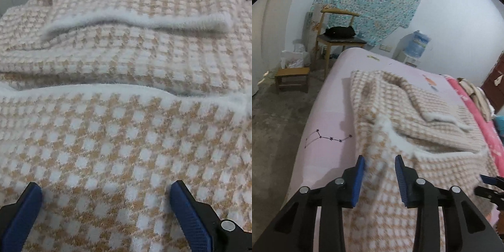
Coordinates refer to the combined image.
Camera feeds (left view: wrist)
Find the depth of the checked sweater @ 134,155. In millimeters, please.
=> Approx. 119 mm
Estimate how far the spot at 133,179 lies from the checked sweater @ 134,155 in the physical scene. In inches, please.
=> Approx. 0.6 in
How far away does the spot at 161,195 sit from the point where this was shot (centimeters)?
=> Approx. 11.0 cm
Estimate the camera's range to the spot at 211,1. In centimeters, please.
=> Approx. 17.0 cm
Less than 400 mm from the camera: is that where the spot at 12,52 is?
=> Yes
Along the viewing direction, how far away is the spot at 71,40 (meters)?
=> Approx. 0.181 m
